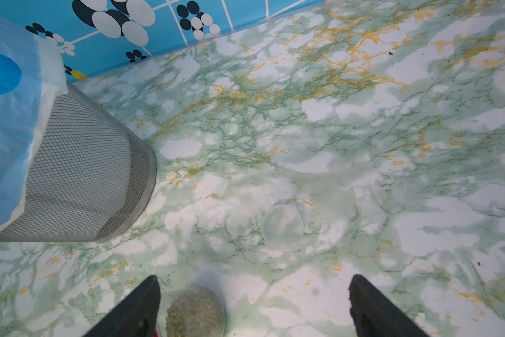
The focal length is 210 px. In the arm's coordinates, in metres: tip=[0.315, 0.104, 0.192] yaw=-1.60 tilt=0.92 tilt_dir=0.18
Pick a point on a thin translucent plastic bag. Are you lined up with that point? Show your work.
Thin translucent plastic bag: pixel (3, 80)
Where the gripper would land if lowered vertically: (288, 277)
Gap right in the image ≈ -0.163 m
Gap up in the image ≈ 0.114 m
Image right, in the arm's axes = (cos(yaw), sin(yaw)) = (cos(-1.60), sin(-1.60)) = (-0.029, -1.000)
Image up, in the arm's axes = (-sin(yaw), cos(yaw)) = (1.000, -0.029)
Move = gap right · image right + gap up · image up = -0.163 · (-0.029, -1.000) + 0.114 · (1.000, -0.029) = (0.119, 0.160) m
New position = tip + move = (0.315, 0.104) + (0.119, 0.160) = (0.434, 0.264) m
Distance to move = √(0.119² + 0.160²) = 0.199 m
Lined up (within 0.02 m)? 0.199 ≥ 0.02, so no
